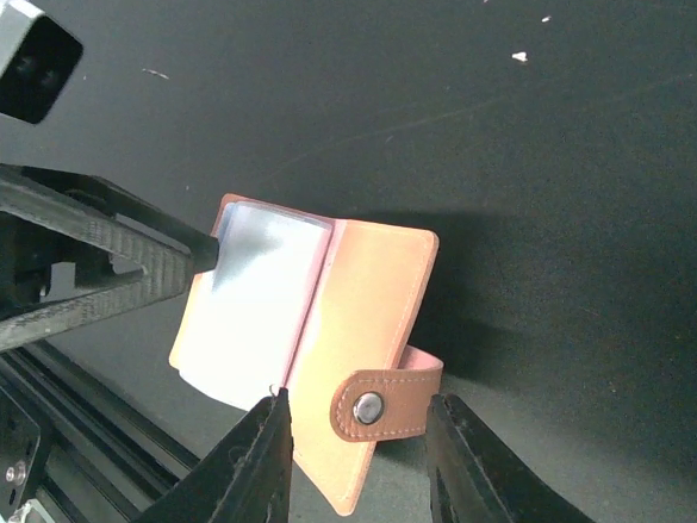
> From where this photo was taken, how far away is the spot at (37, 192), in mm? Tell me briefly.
From the viewpoint of this photo, the spot at (37, 192) is 149 mm away.
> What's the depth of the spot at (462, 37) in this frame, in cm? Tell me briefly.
Seen from the camera, the spot at (462, 37) lies at a depth of 21.6 cm.
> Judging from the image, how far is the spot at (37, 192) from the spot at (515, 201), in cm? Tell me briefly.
Taking depth into account, the spot at (37, 192) and the spot at (515, 201) are 17.2 cm apart.
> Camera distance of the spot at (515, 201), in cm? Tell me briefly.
The range from the camera to the spot at (515, 201) is 18.7 cm.
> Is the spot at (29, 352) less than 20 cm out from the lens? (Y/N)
N
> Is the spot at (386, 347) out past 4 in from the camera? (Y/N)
Y
